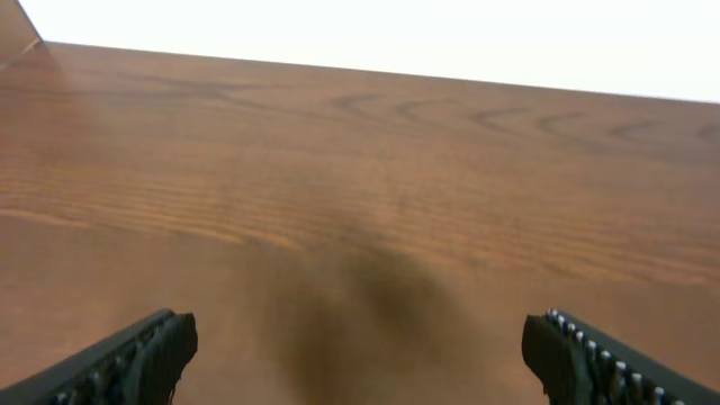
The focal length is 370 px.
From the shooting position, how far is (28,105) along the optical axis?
49.7 centimetres

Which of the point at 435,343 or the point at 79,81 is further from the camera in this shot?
the point at 79,81

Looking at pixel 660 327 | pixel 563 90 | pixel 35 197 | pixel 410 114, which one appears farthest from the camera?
pixel 563 90

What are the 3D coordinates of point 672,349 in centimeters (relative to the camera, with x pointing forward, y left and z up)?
(32.1, -27.5, -13.0)

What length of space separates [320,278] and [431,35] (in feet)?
1.33

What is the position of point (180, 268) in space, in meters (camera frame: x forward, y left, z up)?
(0.349, 0.175, -0.063)

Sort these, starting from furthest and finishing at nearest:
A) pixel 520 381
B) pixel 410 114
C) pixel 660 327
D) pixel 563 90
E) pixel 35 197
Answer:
pixel 563 90
pixel 410 114
pixel 35 197
pixel 660 327
pixel 520 381

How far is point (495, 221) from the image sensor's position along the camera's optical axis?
406 millimetres

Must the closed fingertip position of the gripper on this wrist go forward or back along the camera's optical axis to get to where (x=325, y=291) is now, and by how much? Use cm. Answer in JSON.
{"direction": "forward", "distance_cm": 24.6}

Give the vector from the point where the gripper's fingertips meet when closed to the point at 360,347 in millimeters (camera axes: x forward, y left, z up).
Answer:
(215, 1, -89)

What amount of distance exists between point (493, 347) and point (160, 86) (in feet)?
1.84

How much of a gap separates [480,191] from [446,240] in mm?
88

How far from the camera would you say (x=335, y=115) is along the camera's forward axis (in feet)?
1.69

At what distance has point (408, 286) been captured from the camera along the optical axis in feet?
1.15

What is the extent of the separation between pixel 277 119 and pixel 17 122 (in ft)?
1.10

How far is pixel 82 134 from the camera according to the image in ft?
1.53

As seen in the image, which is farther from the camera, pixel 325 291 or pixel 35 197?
pixel 35 197

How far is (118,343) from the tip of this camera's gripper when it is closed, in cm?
5.3

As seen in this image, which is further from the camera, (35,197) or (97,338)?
(35,197)

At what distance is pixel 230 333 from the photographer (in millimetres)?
312

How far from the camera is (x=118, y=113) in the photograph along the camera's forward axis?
49.6 cm

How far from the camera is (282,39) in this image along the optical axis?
0.57 m

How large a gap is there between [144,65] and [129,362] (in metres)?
0.64

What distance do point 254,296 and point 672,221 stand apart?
469mm

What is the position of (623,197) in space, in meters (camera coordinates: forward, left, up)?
(0.439, -0.317, 0.007)

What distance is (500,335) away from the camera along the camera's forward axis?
0.32 meters

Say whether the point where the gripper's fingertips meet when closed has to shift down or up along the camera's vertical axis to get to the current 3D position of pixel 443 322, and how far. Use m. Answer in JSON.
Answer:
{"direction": "down", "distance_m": 0.074}
